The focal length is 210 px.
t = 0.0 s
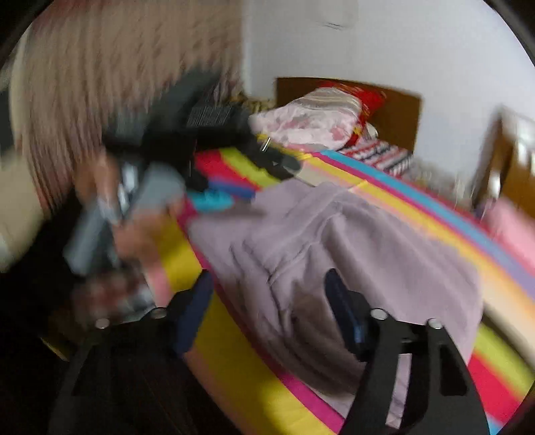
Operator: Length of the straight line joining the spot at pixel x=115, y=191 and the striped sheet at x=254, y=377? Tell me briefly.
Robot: roughly 0.192 meters
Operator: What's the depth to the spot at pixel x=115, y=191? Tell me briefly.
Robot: Around 0.138 meters.
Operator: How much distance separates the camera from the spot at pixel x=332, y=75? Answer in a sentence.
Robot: Its depth is about 1.368 meters.
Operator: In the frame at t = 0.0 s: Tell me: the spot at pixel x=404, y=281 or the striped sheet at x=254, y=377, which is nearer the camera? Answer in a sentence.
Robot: That would be the striped sheet at x=254, y=377.
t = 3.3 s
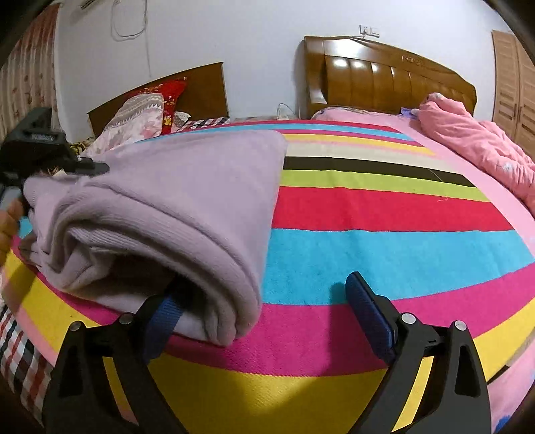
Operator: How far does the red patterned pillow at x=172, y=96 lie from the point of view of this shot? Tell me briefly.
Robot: Roughly 1.140 meters.
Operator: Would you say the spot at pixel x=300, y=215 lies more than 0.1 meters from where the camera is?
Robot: Yep.
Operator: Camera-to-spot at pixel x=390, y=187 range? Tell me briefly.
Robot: 0.200 meters.
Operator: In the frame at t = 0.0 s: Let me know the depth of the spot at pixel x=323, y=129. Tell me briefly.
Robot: Close to 1.059 meters.
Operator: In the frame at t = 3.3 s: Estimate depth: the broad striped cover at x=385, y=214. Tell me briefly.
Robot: 0.166 meters, roughly.
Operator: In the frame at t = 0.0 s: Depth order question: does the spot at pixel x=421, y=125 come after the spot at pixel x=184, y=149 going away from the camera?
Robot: Yep.
